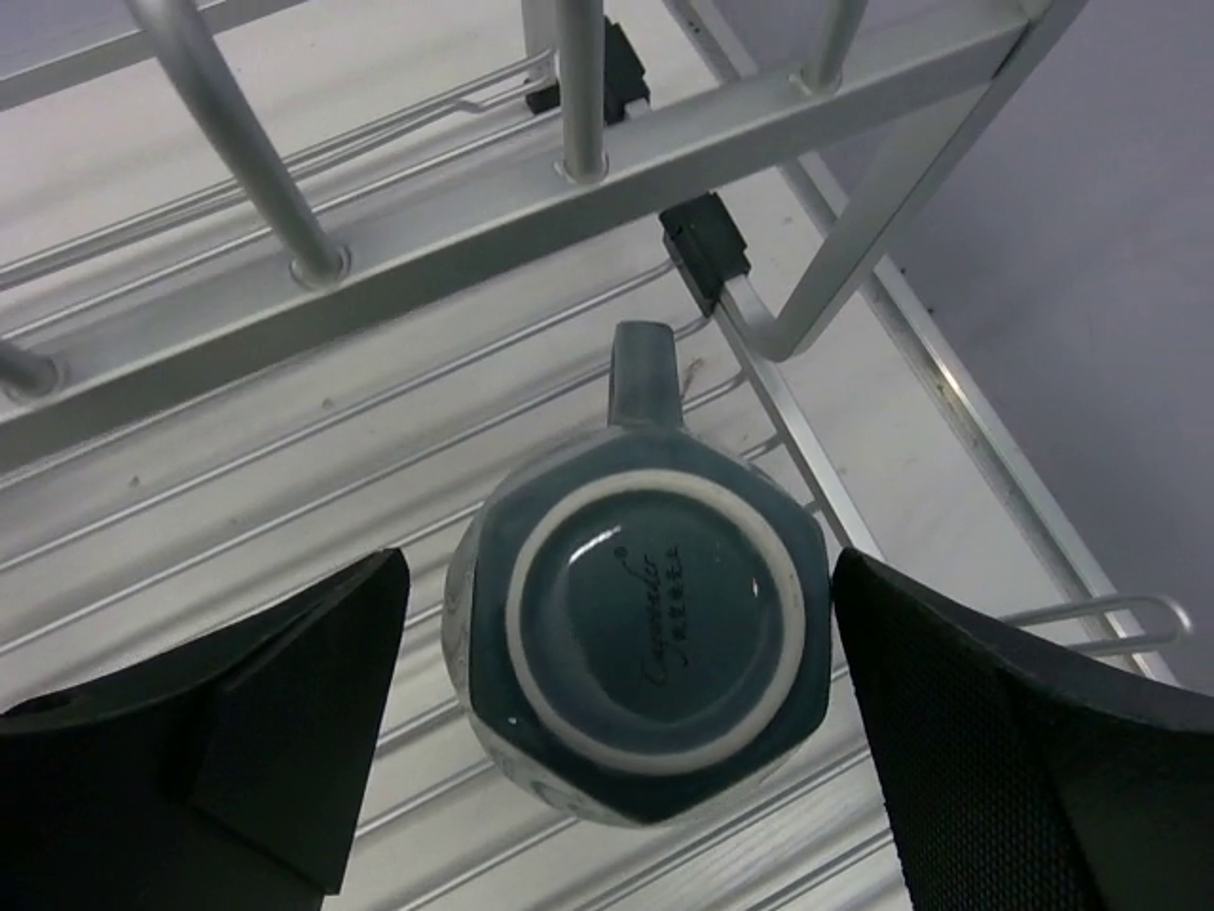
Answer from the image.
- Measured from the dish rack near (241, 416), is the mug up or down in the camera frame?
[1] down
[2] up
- [1]
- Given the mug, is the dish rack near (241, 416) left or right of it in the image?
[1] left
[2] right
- [1]
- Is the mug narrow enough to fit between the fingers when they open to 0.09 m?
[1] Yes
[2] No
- [1]
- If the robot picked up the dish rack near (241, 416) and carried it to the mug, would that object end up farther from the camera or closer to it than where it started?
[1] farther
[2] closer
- [2]
